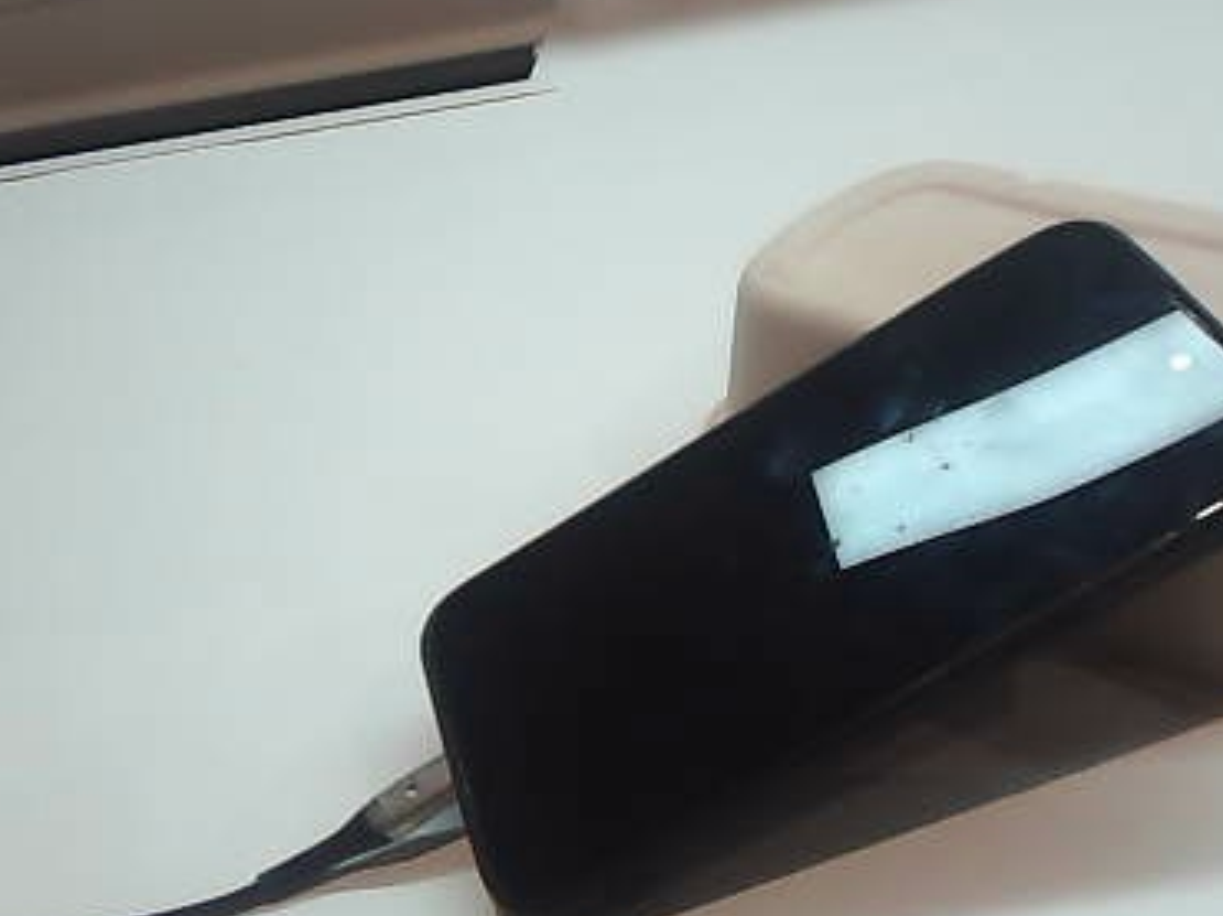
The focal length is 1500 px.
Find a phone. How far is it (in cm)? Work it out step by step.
Location: (1052, 434)
Edges: (464, 806), (1219, 324)
Size in pixels = sqrt((1219 - 464)^2 + (806 - 324)^2) = 896 px
Actual size ≈ 16.1 cm
Depth = focal length * actual size / size in pixels = 1500 * 16.1 / 896 = 27.0 cm
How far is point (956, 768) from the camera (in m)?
0.281
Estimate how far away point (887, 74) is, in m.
0.570
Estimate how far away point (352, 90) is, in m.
0.683
